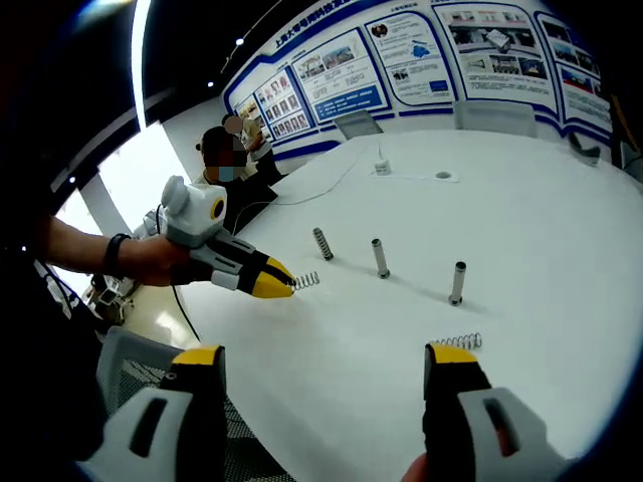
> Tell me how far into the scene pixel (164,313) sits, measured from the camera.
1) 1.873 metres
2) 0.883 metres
1
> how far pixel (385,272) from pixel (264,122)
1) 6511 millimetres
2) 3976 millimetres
2
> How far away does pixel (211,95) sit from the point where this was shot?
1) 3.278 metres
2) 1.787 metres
1
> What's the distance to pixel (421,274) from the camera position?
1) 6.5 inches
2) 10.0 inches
2
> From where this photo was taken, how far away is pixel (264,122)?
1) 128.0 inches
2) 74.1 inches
1
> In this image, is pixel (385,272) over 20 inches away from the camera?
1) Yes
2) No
2
